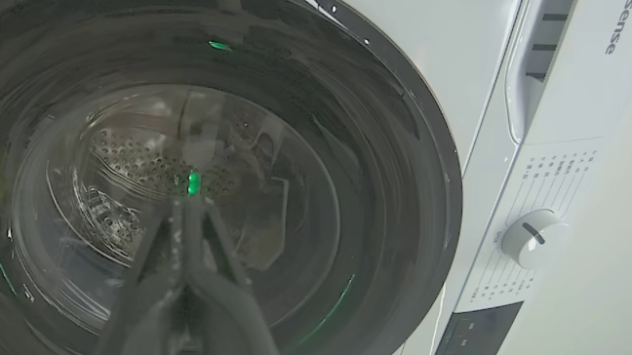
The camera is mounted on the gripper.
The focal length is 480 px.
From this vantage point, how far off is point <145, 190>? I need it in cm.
46.0
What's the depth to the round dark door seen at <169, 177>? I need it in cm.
45.5
